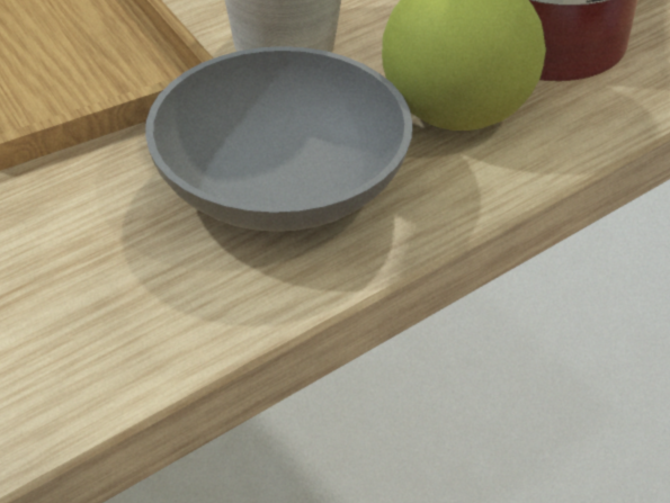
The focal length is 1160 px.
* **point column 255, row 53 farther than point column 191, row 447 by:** 8 centimetres
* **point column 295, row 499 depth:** 147 centimetres
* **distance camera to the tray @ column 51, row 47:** 53 centimetres
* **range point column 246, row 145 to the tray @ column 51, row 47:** 12 centimetres
